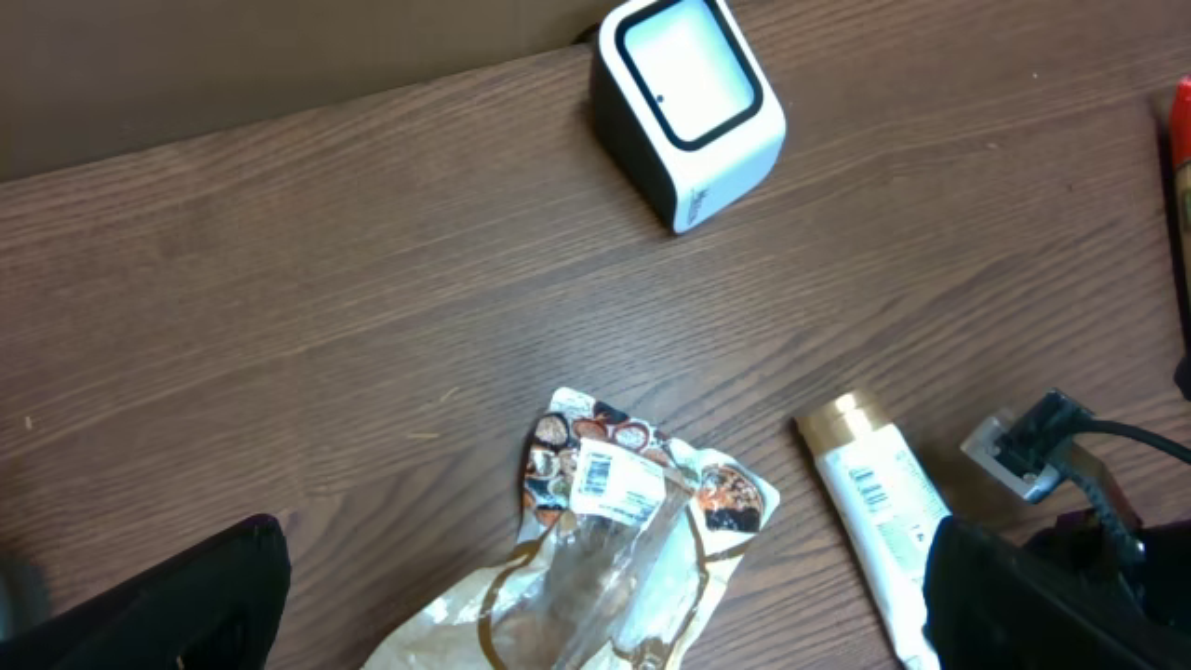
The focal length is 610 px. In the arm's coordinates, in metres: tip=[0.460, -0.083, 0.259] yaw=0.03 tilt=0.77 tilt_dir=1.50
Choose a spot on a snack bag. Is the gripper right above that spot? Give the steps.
Snack bag: pixel (646, 510)
Spot straight below the gripper: (549, 536)
Gap right in the image ≈ 0.048 m
Gap up in the image ≈ 0.014 m
Image right, in the arm's axes = (cos(yaw), sin(yaw)) = (cos(0.03), sin(0.03)) = (1.000, 0.030)
Image up, in the arm's axes = (-sin(yaw), cos(yaw)) = (-0.030, 1.000)
Move = gap right · image right + gap up · image up = 0.048 · (1.000, 0.030) + 0.014 · (-0.030, 1.000) = (0.048, 0.015) m
Goal = tip + move = (0.460, -0.083) + (0.048, 0.015) = (0.508, -0.068) m
Distance to move = √(0.048² + 0.015²) = 0.050 m
Lined up (within 0.02 m)? 0.050 ≥ 0.02, so no
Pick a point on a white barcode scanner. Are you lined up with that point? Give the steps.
White barcode scanner: pixel (689, 118)
Spot straight below the gripper: (549, 536)
Gap right in the image ≈ 0.070 m
Gap up in the image ≈ 0.232 m
Image right, in the arm's axes = (cos(yaw), sin(yaw)) = (cos(0.03), sin(0.03)) = (1.000, 0.030)
Image up, in the arm's axes = (-sin(yaw), cos(yaw)) = (-0.030, 1.000)
Move = gap right · image right + gap up · image up = 0.070 · (1.000, 0.030) + 0.232 · (-0.030, 1.000) = (0.063, 0.234) m
Goal = tip + move = (0.460, -0.083) + (0.063, 0.234) = (0.523, 0.151) m
Distance to move = √(0.063² + 0.234²) = 0.242 m
Lined up (within 0.02 m)? 0.242 ≥ 0.02, so no
